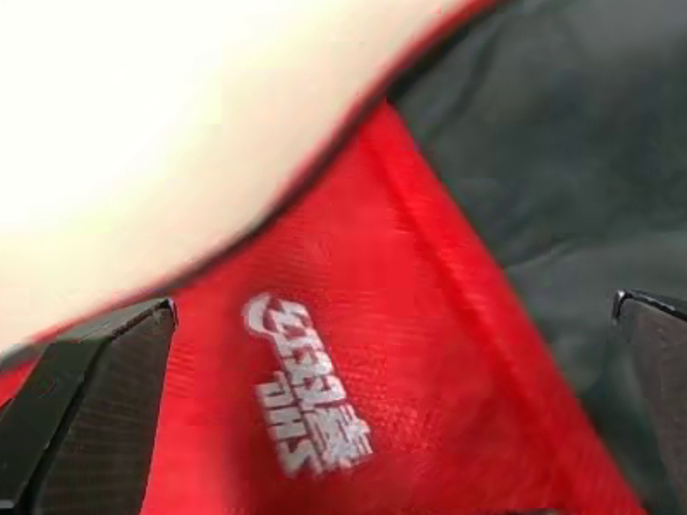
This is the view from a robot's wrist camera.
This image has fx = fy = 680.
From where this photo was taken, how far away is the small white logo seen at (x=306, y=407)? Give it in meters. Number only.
0.129
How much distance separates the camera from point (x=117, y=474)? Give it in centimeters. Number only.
7.7
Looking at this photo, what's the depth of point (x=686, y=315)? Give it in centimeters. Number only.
8.7
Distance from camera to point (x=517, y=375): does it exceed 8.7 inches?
No
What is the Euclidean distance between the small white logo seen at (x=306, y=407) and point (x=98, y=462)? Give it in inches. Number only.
2.4
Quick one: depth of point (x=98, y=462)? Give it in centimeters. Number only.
7.2
